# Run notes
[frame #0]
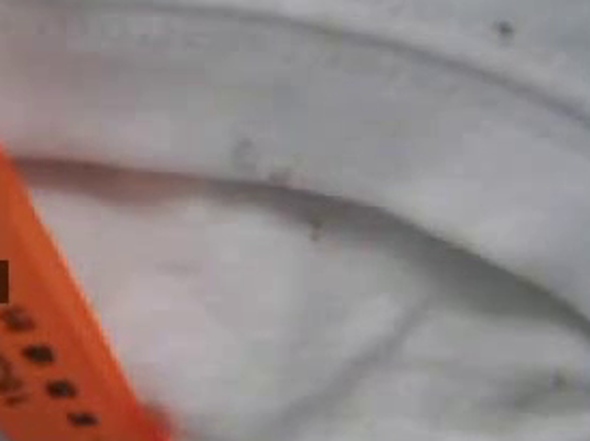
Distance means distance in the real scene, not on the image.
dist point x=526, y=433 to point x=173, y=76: 5.9 centimetres.
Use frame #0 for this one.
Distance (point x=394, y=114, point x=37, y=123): 3.8 centimetres.
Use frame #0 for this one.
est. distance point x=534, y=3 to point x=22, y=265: 5.8 centimetres.
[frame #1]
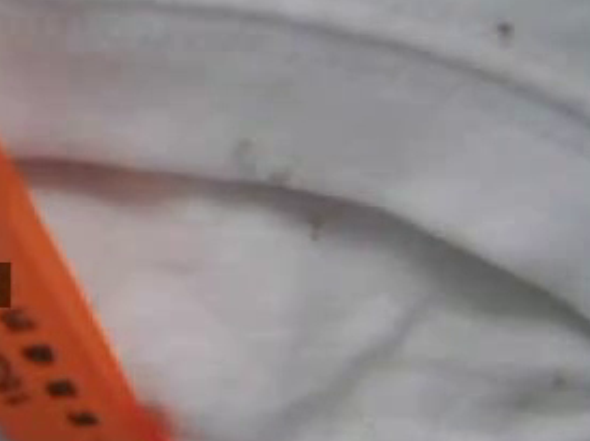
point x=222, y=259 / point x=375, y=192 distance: 1.8 centimetres.
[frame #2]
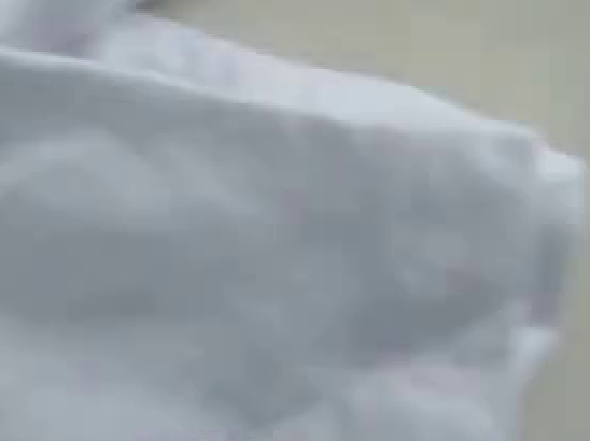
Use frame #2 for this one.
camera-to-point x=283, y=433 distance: 20.2 centimetres.
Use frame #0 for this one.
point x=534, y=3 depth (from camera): 11.1 centimetres.
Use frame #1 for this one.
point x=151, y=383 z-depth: 11.9 centimetres.
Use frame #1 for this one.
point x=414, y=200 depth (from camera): 11.5 centimetres.
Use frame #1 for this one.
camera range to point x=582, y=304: 12.1 centimetres.
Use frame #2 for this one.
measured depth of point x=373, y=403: 20.1 centimetres.
